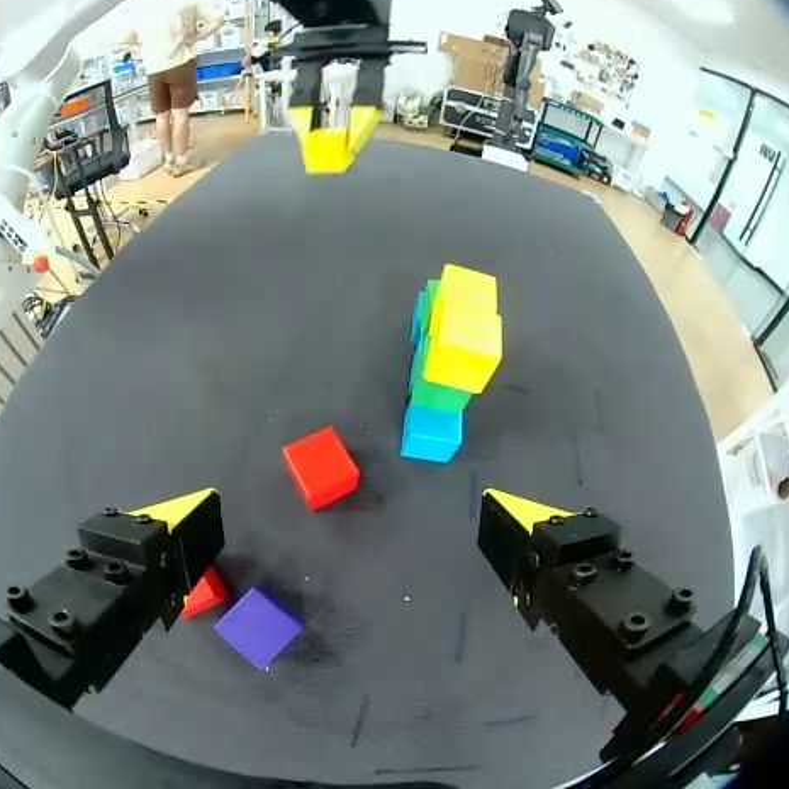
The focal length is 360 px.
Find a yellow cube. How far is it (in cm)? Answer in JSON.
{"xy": [467, 343], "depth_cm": 15.5}
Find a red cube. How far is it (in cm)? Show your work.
Position in the image: (324, 474)
Edge pixels: (294, 481), (347, 454)
Size in pixels = √((347 - 294)² + (481 - 454)²) = 59 px
True size ≈ 3.0 cm
Distance from the camera = focal length · true size / size in pixels = 360 · 3.0 / 59 = 18.3 cm
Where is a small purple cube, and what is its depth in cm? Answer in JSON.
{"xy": [257, 626], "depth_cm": 12.3}
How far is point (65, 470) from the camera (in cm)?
18.0
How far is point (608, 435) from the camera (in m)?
0.229
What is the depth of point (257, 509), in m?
0.187
